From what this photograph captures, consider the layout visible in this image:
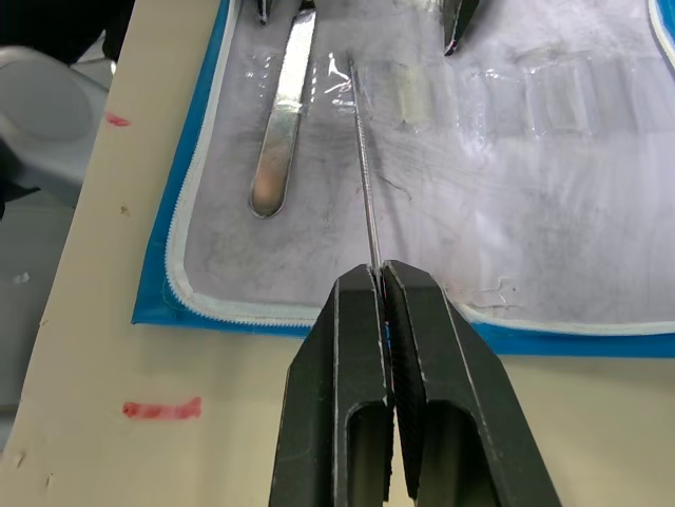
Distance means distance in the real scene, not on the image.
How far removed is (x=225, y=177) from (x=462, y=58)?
101 millimetres

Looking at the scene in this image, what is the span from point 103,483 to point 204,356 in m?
0.040

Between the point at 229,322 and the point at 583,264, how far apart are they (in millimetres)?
110

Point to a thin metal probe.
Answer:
(364, 180)

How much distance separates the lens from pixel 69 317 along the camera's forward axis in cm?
11.7

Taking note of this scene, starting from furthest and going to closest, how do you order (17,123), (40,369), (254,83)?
1. (17,123)
2. (254,83)
3. (40,369)

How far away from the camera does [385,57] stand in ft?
0.505

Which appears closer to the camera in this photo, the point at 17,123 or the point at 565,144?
the point at 565,144

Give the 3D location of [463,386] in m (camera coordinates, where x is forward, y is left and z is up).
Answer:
(0.060, -0.018, -0.020)

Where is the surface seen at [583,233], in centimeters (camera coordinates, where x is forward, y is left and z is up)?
(13.2, -8.0, 0.5)

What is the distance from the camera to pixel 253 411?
11.7 cm

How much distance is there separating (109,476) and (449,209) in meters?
0.124

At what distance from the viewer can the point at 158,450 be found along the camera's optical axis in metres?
0.111

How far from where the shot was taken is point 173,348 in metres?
0.118

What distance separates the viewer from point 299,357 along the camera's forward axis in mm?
67

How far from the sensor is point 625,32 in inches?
6.33

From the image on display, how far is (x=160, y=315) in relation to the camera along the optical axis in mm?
118

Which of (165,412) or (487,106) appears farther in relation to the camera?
(487,106)
